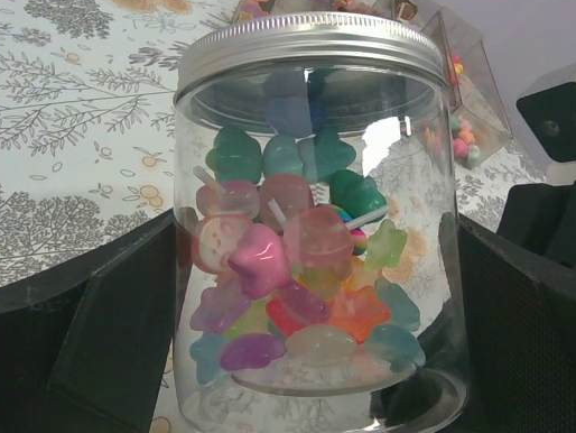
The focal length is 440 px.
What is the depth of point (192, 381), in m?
0.103
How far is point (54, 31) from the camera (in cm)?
30.9
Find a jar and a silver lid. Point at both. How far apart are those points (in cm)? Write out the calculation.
Jar: at (319, 304), depth ≈ 9.5 cm
Silver lid: at (326, 35), depth ≈ 10.1 cm
Offset across the image ≈ 6.0 cm
Depth offset = 10.1 - 9.5 = 0.6 cm
Total distance = sqrt(offset across the image^2 + depth offset^2) = sqrt(6.0^2 + 0.6^2) = 6.0 cm
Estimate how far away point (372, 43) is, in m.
0.104
